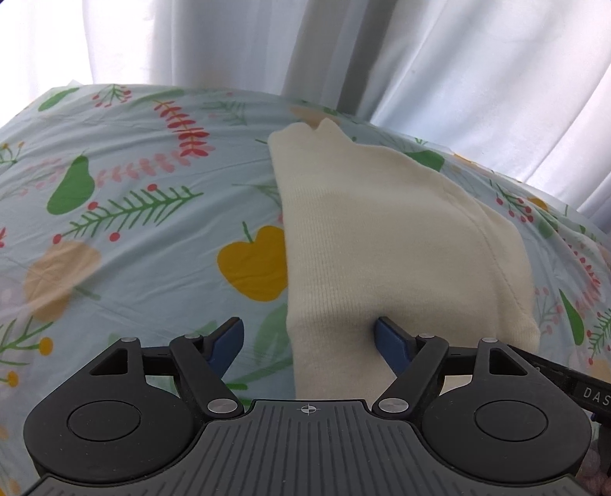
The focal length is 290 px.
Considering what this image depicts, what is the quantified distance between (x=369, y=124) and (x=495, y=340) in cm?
38.6

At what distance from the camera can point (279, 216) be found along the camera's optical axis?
0.243 meters

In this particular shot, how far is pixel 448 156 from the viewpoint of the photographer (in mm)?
374

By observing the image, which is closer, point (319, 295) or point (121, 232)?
point (319, 295)

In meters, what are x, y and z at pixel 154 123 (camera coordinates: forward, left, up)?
(0.288, 0.180, 0.149)

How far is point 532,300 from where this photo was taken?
0.181 metres

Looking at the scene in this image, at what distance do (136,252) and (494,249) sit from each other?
0.289 meters

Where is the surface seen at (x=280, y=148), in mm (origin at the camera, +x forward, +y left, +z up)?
(265, 24, 95)

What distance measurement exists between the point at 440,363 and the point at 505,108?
1.555 ft

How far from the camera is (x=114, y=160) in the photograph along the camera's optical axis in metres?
0.247

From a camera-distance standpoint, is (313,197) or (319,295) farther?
(313,197)

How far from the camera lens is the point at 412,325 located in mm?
155

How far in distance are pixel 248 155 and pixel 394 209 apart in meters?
0.161

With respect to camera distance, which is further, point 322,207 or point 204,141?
point 204,141

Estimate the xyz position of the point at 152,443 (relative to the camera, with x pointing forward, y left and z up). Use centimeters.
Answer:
(4.4, 3.2, -4.1)

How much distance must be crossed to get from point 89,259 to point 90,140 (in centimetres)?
18.1

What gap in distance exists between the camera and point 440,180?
0.873 ft

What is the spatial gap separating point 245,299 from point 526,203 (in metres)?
0.421

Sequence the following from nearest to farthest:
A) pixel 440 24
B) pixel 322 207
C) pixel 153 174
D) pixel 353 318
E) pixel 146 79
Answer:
pixel 353 318, pixel 322 207, pixel 153 174, pixel 440 24, pixel 146 79

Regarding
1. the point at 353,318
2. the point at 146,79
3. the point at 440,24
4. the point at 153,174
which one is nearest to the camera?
the point at 353,318

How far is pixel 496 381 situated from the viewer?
60 mm

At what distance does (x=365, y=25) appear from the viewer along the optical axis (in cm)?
29.4

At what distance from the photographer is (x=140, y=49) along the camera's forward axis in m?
0.323
